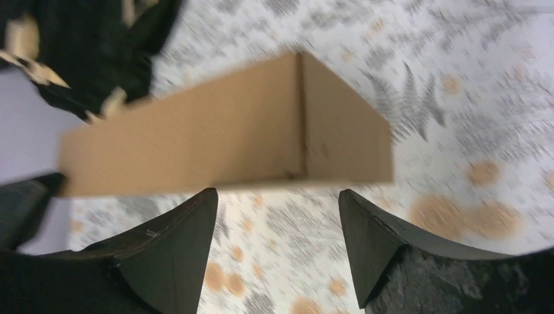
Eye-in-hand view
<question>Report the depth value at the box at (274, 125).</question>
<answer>4.9 inches</answer>
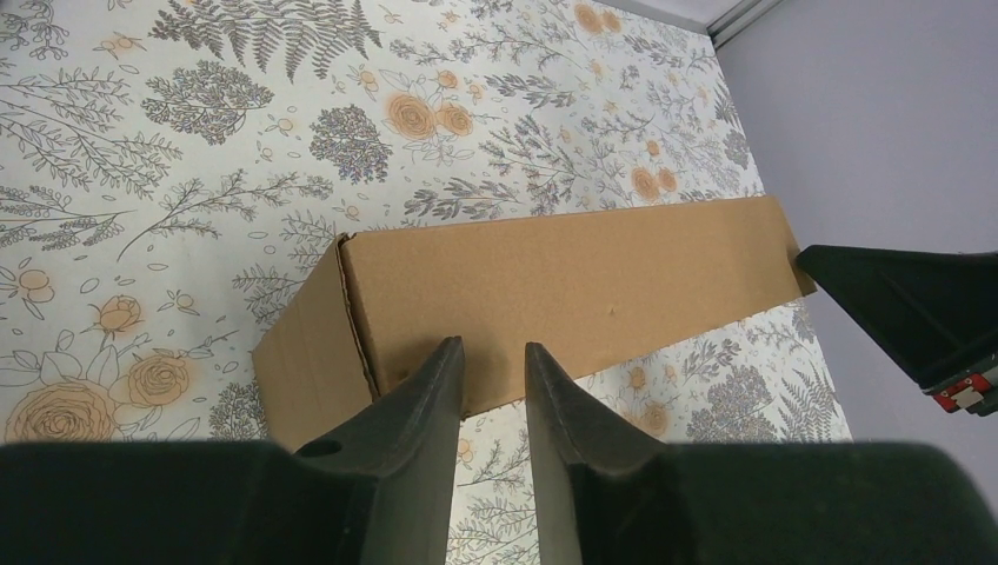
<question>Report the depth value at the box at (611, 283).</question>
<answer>7.6 inches</answer>
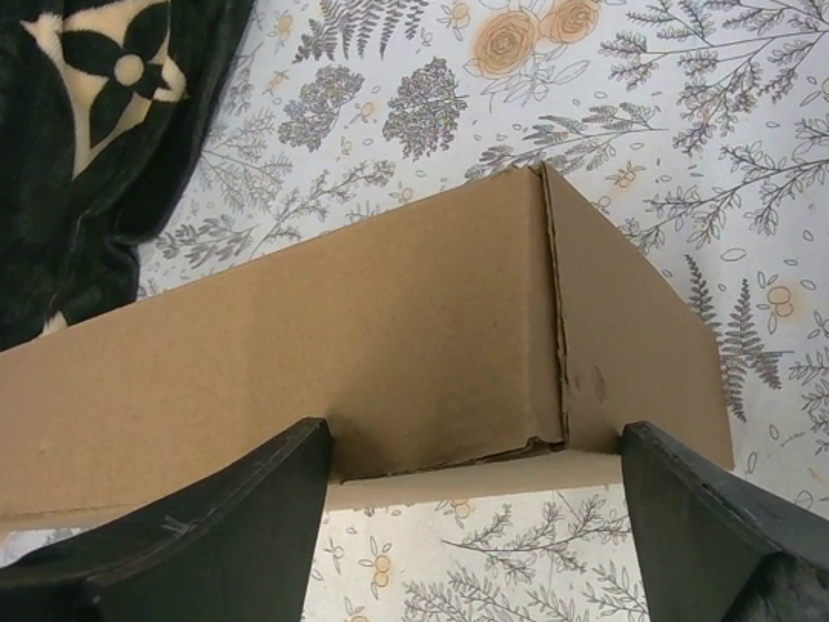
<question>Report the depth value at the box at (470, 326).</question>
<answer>5.2 inches</answer>
